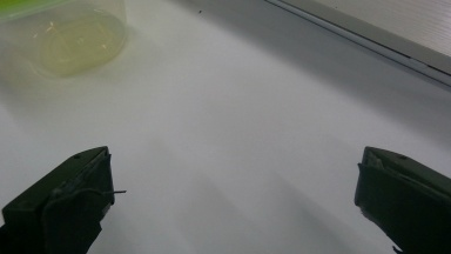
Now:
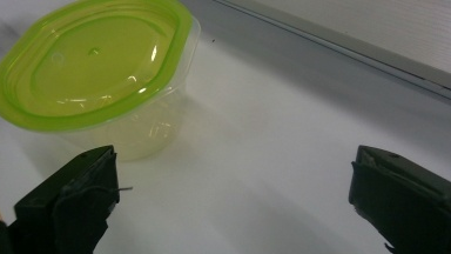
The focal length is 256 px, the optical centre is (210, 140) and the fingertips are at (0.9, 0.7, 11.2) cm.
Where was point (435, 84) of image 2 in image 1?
[421, 63]
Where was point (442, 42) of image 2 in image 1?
[430, 22]
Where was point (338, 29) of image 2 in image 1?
[326, 3]
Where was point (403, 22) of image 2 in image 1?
[392, 1]
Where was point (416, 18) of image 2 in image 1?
out of view
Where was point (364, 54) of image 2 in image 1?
[344, 27]
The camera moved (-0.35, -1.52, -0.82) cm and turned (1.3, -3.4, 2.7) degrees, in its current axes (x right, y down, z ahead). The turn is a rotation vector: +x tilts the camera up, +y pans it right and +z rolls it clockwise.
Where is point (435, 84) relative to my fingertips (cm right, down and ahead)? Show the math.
In image 1: (421, 63)
Lens distortion: small
With the camera's turn undone = (421, 63) rotated by (-1.3, 3.4, -2.7) degrees = (442, 55)
Shift in y = 55 − 84 = -29 px
Pixels from centre = 55 − 140 = -85 px
Depth = (focal length × move down − pixels from centre × move ahead) / shift = (256 × (-1.52) − (-85) × (-0.82)) / (-29) = (-389.12 − 69.7) / (-29) = -458.82 / (-29) = 15.8 cm
Right of the camera = (x − centre x) × depth / focal length = (435 − 210) × 15.8 / 256 = 13.9 cm
Down from the camera = (y − centre y) × depth / focal length = (84 − 140) × 15.8 / 256 = -3.5 cm
From the fingertips = (right, down, depth) − fingertips = (13.9, -3.5, 15.8) − (0.9, 0.7, 11.2) = (13.0, -4.2, 4.6) cm
If I closed now, would that point be between the fingertips? no
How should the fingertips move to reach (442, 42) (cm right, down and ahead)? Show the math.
In image 1: (430, 22)
Lens distortion: small
With the camera's turn undone = (430, 22) rotated by (-1.3, 3.4, -2.7) degrees = (449, 12)
Shift in y = 12 − 42 = -30 px
Pixels from centre = 12 − 140 = -128 px
Depth = (focal length × move down − pixels from centre × move ahead) / shift = (256 × (-1.52) − (-128) × (-0.82)) / (-30) = (-389.12 − 104.96) / (-30) = -494.08 / (-30) = 16.5 cm
Right of the camera = (x − centre x) × depth / focal length = (442 − 210) × 16.5 / 256 = 15.0 cm
Down from the camera = (y − centre y) × depth / focal length = (42 − 140) × 16.5 / 256 = -6.3 cm
From the fingertips = (right, down, depth) − fingertips = (15.0, -6.3, 16.5) − (0.9, 0.7, 11.2) = (14.1, -7.0, 5.3) cm
If I closed now, would that point be between the fingertips? no
